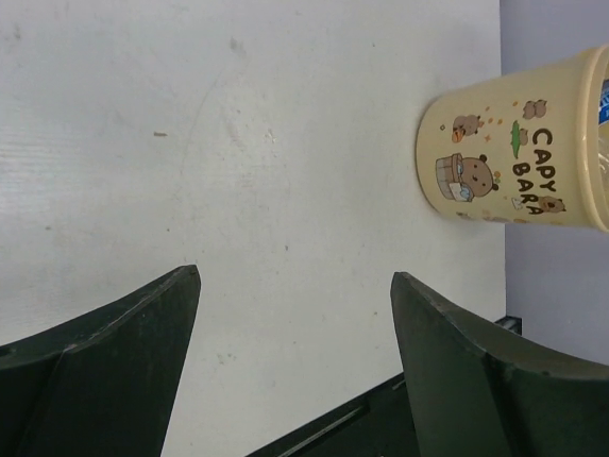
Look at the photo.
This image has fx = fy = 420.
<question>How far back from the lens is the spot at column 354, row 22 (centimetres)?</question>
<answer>54.7 centimetres.</answer>
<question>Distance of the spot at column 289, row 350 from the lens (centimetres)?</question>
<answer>49.0 centimetres.</answer>
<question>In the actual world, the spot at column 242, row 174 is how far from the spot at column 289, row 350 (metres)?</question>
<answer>0.210 metres.</answer>
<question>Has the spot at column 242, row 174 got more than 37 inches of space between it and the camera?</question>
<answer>No.</answer>
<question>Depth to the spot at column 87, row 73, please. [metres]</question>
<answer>0.342 metres.</answer>
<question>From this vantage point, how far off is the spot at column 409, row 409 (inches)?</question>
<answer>25.5 inches.</answer>
